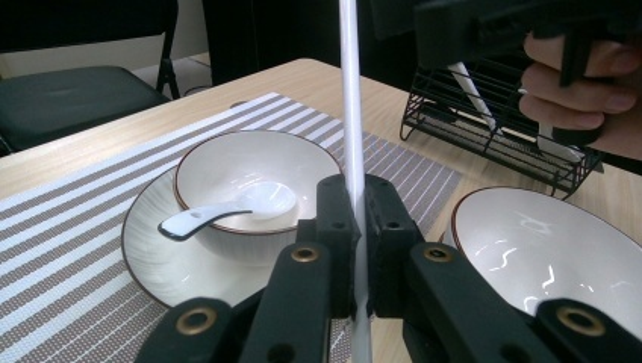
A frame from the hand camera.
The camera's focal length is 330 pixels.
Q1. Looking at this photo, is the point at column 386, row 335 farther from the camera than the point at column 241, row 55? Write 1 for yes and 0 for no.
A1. 0

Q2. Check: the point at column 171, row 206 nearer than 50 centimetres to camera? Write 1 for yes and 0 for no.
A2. 1

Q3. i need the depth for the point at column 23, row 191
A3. Somewhere near 28.5 centimetres.

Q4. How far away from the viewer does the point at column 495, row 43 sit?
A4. About 12.4 centimetres.

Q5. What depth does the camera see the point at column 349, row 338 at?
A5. It's 22.0 centimetres away.

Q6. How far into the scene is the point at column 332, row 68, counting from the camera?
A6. Depth: 62.2 centimetres.

